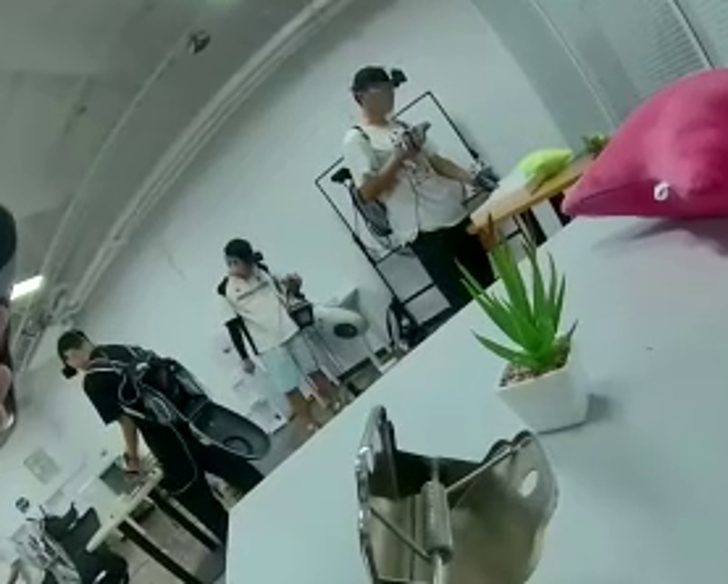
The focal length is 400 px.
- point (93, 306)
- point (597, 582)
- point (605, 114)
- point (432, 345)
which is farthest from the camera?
point (93, 306)

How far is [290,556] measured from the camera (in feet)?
0.955

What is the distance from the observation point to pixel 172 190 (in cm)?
405.2

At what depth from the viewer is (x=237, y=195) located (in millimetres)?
3921

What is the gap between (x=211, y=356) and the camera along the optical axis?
439.1 centimetres

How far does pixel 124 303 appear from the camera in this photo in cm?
453.5

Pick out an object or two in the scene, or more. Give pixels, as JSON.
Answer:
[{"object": "metal clip", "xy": [448, 524]}]

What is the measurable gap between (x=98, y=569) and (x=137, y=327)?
3.004 metres

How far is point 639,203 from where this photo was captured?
42.5cm

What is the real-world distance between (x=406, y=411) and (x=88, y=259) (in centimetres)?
500.0

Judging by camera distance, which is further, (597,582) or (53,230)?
(53,230)

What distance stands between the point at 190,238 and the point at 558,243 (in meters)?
4.091

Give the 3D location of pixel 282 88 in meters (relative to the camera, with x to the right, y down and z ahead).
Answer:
(-0.710, -1.832, 3.616)

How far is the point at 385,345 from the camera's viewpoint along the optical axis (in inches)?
153.44

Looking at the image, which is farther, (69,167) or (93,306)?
(93,306)

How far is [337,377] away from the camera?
414.7 centimetres

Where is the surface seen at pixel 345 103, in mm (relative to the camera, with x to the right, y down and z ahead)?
(-162, -1613, 3510)

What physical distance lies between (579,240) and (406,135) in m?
1.584
